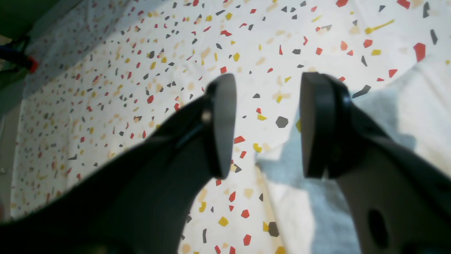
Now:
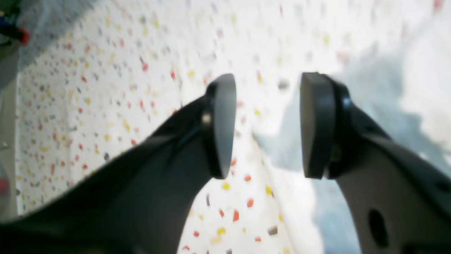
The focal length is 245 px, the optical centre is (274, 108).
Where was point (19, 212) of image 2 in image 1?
hidden
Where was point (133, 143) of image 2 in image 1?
hidden
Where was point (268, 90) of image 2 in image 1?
[268, 125]
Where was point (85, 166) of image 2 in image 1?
hidden
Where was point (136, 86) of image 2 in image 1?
[139, 117]
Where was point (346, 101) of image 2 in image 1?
on the gripper
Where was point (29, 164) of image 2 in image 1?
[25, 192]
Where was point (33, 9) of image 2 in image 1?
[44, 40]
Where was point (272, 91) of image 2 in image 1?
[272, 127]
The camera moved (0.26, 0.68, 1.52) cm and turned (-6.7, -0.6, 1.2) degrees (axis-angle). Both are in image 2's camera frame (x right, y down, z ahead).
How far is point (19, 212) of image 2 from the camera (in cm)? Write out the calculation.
Same point in image 1: hidden, so can't triangulate
Depth by eye ~ 48.4 cm
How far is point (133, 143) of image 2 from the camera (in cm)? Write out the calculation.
Same point in image 1: hidden, so can't triangulate
Depth by eye ~ 35.0 cm
